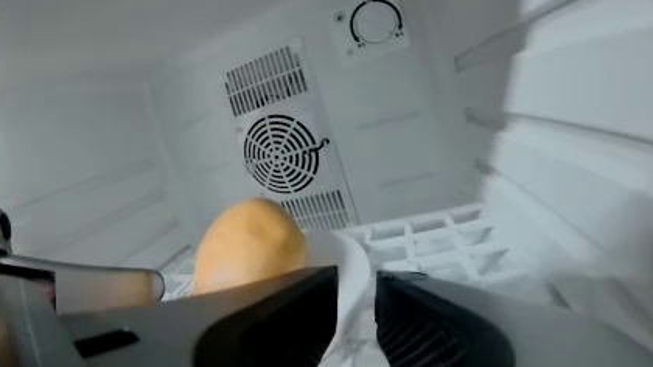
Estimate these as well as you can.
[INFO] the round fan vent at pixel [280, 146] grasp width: 8 cm.
